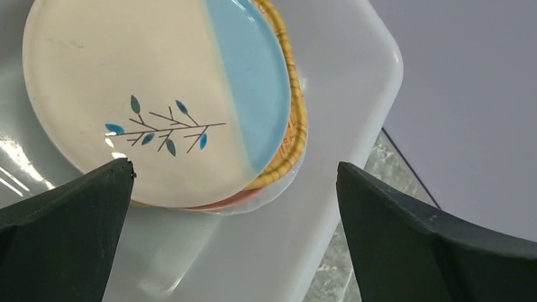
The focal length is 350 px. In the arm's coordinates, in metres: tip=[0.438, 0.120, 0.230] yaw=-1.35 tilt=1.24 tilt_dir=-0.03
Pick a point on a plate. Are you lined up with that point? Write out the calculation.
Plate: at (154, 66)
Where the gripper would land if lowered vertically: (136, 188)
Offset right in the image ≈ 0.004 m
Offset up in the image ≈ 0.092 m
Image right, in the arm's axes = (cos(yaw), sin(yaw)) = (cos(-1.35), sin(-1.35)) = (0.219, -0.976)
Image up, in the arm's axes = (-sin(yaw), cos(yaw)) = (0.976, 0.219)
Move = offset right · image right + offset up · image up = 0.004 · (0.219, -0.976) + 0.092 · (0.976, 0.219) = (0.091, 0.016) m
New position = tip + move = (0.438, 0.120) + (0.091, 0.016) = (0.529, 0.136) m
Length of the move = √(0.091² + 0.016²) = 0.092 m
Lined up (within 0.02 m)? 0.092 ≥ 0.02, so no
